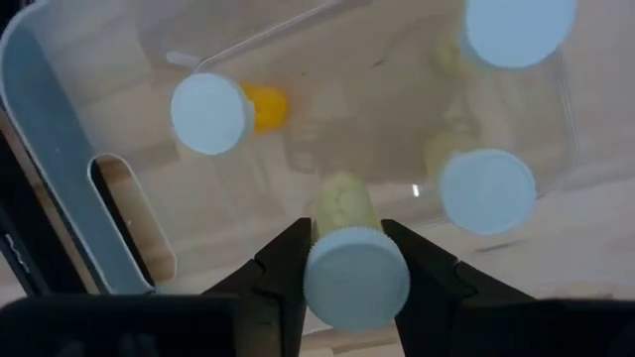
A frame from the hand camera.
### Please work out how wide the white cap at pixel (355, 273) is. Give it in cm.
Around 2.5cm, I'd say.

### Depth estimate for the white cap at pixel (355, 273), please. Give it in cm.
Maybe 7.7cm.

